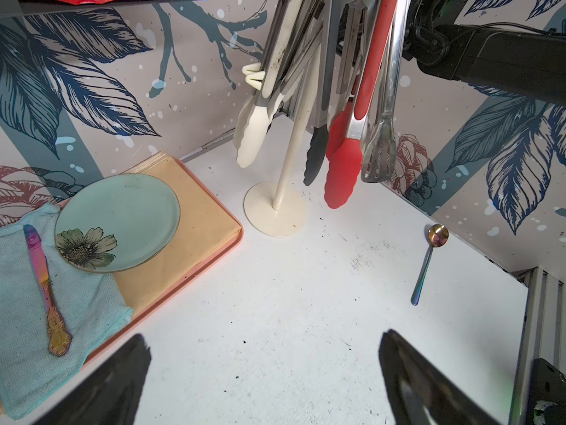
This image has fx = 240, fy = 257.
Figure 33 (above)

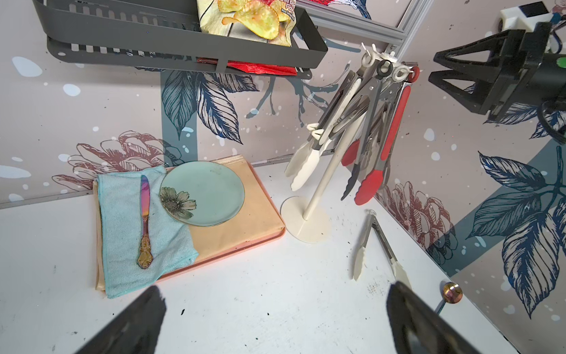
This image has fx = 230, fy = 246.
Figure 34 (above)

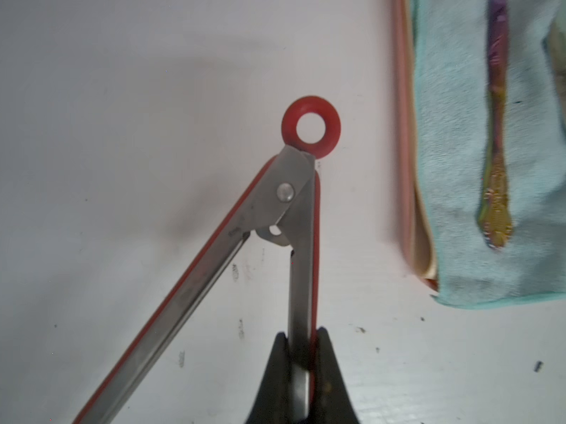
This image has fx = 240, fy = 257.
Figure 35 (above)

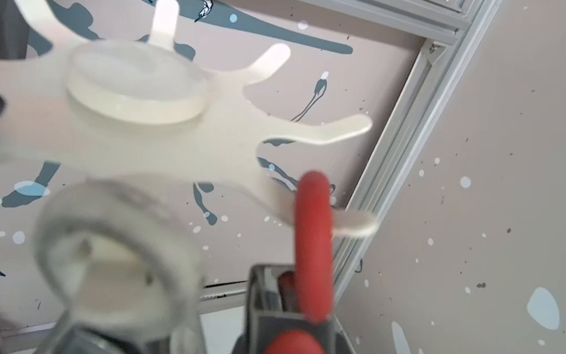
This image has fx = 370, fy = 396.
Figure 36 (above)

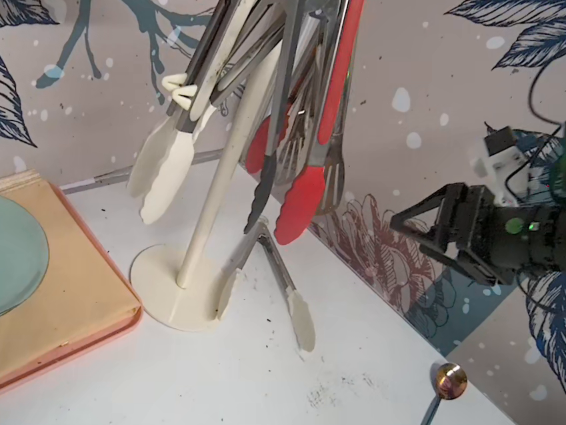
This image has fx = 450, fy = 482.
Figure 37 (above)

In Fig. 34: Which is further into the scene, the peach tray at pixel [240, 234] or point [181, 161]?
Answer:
Point [181, 161]
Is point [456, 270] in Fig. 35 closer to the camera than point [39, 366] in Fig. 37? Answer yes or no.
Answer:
Yes
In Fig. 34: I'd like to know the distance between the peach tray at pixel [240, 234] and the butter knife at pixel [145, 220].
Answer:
20.1 centimetres
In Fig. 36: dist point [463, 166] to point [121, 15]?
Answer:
39.0 centimetres
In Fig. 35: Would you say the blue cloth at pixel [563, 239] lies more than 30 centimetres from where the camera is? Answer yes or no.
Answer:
No
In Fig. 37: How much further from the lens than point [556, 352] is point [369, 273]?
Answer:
14.4 centimetres
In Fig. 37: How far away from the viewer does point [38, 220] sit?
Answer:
53.6 centimetres
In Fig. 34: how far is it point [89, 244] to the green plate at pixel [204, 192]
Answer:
23.7 centimetres
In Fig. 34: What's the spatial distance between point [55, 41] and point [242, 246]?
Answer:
42.8 centimetres
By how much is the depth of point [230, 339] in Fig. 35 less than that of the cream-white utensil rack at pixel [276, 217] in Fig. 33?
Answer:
34.3 centimetres
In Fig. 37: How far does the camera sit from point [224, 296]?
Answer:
58.7 centimetres
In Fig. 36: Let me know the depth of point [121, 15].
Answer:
31.6 centimetres
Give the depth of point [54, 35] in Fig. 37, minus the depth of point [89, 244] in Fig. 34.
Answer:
12.1 centimetres
